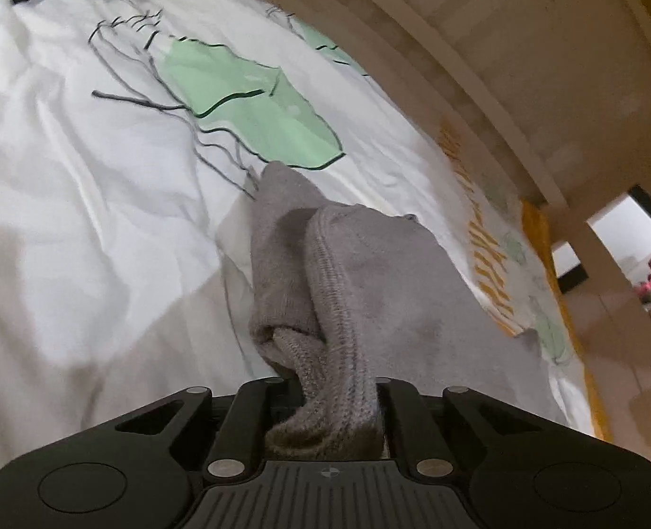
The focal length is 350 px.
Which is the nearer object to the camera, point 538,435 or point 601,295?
point 538,435

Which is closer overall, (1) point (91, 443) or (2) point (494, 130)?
(1) point (91, 443)

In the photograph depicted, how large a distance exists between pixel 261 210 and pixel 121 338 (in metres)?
0.10

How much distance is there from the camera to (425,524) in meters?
0.04

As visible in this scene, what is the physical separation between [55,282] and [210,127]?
16.3cm

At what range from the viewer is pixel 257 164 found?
24.7 centimetres

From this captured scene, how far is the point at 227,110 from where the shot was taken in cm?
25.1

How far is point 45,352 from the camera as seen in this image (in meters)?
0.09

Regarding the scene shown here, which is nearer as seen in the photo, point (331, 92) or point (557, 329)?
point (331, 92)

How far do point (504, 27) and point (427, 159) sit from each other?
73.2 centimetres

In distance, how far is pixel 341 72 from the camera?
55.4cm

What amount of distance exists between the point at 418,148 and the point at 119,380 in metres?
0.58

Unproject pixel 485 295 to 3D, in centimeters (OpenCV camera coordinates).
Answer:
(21.5, 4.0, 44.0)

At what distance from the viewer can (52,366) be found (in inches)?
3.47

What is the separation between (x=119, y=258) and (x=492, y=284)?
1.619ft

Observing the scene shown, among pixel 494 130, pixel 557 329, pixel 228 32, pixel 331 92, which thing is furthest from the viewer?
pixel 494 130

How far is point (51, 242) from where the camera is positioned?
0.359 ft

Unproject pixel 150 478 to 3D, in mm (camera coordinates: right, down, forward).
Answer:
(-33, 40, 51)

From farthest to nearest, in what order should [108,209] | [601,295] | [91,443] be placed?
[601,295] > [108,209] > [91,443]

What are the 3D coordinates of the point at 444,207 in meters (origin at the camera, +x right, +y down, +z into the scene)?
(0.190, -0.092, 0.537)

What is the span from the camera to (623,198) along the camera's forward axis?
36.44 inches

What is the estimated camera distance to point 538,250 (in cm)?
95.9

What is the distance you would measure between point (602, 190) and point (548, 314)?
76.9 centimetres
